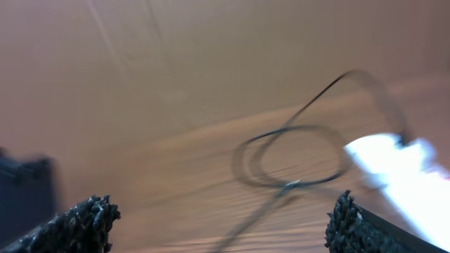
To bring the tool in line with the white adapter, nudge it right.
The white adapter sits 262 mm from the camera.
